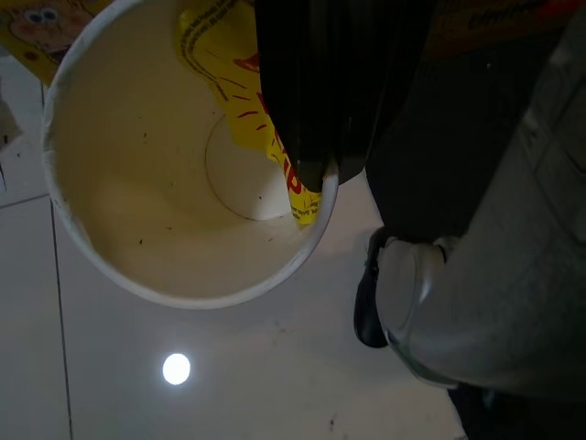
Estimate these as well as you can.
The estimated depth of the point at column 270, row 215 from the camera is 0.17 m.
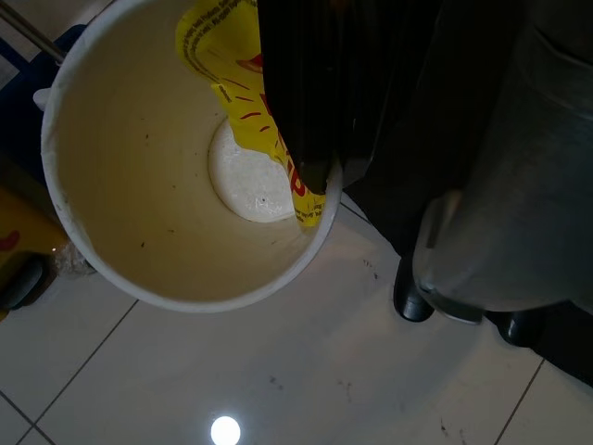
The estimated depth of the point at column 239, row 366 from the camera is 0.61 m.
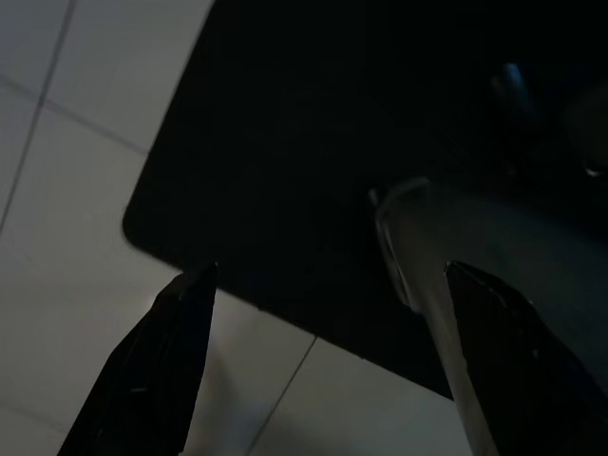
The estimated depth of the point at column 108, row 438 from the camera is 0.06 m.
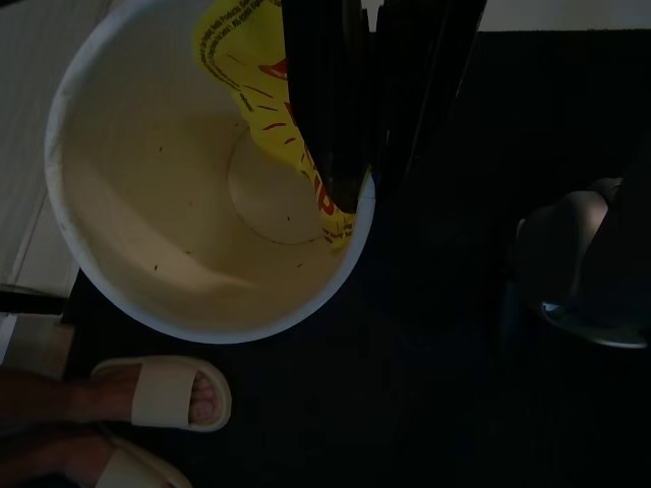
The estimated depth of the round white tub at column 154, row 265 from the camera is 0.14 m.
